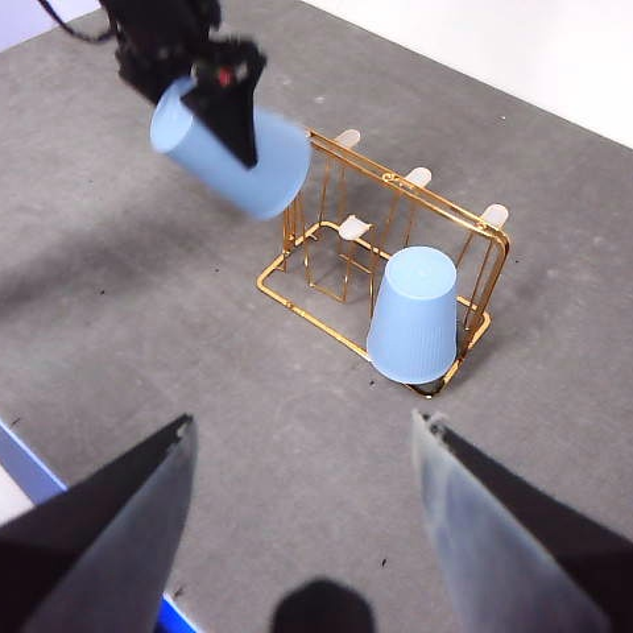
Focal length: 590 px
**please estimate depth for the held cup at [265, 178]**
Roughly 47.4cm

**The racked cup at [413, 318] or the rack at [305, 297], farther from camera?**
The rack

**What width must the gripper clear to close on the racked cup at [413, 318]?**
Roughly 6.7cm

